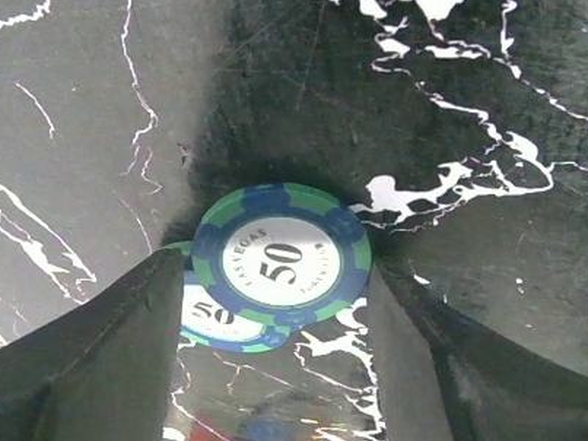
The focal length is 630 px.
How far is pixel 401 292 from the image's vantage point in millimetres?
113

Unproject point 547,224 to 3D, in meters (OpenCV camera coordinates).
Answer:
(0.050, 0.001, 0.125)

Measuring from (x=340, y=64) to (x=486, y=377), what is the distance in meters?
0.056

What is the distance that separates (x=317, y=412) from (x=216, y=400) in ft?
0.132

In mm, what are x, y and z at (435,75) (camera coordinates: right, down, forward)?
(23, -24, 103)

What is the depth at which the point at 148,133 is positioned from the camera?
130 millimetres

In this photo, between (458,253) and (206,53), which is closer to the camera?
(206,53)

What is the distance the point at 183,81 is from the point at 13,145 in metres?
0.052

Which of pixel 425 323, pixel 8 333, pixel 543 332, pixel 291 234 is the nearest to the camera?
pixel 425 323

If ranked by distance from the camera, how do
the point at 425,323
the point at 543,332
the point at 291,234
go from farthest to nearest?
1. the point at 543,332
2. the point at 291,234
3. the point at 425,323

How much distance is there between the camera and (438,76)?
103 millimetres

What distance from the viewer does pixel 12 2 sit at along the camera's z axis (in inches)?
4.31

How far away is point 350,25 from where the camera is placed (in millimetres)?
99

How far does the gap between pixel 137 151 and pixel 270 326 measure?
5.7 cm

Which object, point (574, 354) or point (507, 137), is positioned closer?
point (507, 137)

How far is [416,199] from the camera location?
12.8 centimetres

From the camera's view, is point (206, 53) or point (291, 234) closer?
point (206, 53)

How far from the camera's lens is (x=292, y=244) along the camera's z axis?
0.438 ft

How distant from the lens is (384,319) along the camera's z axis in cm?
12.2

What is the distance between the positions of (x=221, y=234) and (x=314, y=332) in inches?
2.34

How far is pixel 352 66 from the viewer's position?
0.344 feet

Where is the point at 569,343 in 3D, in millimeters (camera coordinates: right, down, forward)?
(68, 30, 157)

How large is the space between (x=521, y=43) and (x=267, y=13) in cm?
4.0
